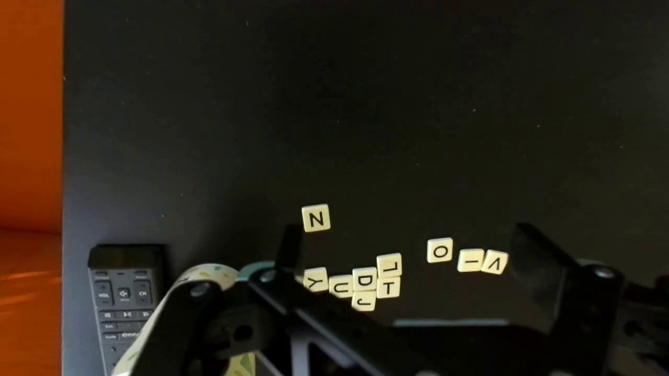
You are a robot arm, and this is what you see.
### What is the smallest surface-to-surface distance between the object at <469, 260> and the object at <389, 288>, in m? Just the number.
0.048

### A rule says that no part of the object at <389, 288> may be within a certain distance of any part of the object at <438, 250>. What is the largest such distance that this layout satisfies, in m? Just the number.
0.026

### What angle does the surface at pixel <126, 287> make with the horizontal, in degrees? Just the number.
6

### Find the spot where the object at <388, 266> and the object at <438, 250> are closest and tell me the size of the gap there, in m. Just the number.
0.021

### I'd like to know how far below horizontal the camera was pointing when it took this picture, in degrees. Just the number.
68

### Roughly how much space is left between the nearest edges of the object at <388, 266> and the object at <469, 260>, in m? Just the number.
0.047

